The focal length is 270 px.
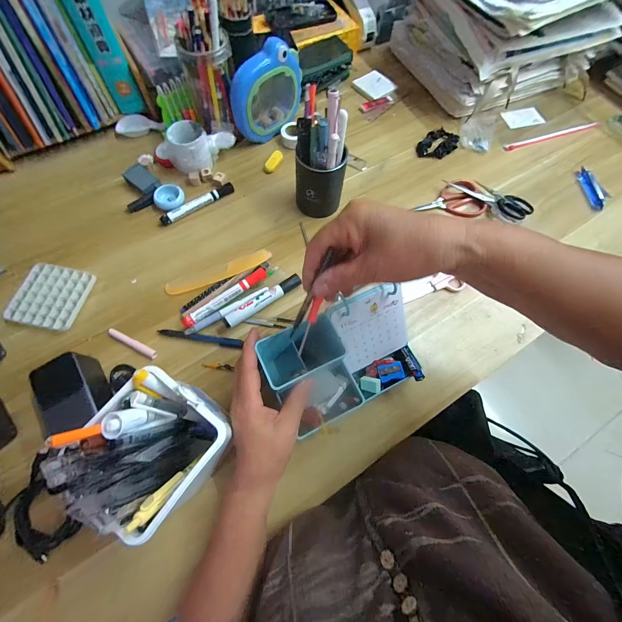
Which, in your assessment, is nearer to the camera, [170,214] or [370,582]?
[370,582]

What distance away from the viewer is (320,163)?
1.282 feet

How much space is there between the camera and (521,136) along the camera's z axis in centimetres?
57.8

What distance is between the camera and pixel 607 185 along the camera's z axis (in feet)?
1.80

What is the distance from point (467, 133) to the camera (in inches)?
22.37

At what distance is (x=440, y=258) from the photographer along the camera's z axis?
7.64 inches

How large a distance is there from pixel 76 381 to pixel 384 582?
1.260 ft

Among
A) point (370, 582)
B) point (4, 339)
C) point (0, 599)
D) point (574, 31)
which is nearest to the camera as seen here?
point (370, 582)

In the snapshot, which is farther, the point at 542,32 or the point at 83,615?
the point at 542,32

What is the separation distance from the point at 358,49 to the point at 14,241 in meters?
0.82

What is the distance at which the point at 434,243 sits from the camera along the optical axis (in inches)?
7.52

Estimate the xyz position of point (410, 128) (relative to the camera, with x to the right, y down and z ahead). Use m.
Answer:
(0.207, -0.380, 0.570)

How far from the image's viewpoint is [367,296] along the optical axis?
31.7 cm

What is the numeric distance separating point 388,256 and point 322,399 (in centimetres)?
19.4

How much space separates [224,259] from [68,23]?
1.394 feet

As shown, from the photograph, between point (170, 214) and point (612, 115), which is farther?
point (612, 115)

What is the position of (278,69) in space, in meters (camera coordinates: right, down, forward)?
(-0.055, -0.409, 0.465)

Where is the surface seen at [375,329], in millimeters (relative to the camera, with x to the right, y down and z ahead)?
(81, 24, 346)

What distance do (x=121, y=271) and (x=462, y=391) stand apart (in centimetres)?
54.7

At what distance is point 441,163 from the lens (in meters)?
0.55

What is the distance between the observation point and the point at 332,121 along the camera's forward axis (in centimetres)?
35.8

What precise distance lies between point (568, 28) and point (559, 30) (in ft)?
0.07

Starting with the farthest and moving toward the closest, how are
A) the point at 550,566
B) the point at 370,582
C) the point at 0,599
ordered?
1. the point at 0,599
2. the point at 370,582
3. the point at 550,566
